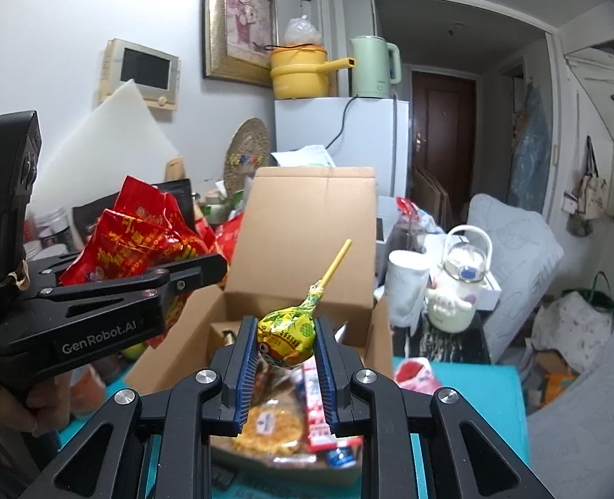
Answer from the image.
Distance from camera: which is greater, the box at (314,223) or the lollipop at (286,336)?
the box
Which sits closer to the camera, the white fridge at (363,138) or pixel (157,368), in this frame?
pixel (157,368)
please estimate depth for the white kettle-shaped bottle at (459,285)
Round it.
approx. 41 cm
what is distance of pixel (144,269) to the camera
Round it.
approx. 14 cm
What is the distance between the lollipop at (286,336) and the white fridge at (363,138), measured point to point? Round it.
approx. 94 cm
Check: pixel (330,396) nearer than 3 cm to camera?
no
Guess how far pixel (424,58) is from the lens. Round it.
approx. 245 cm
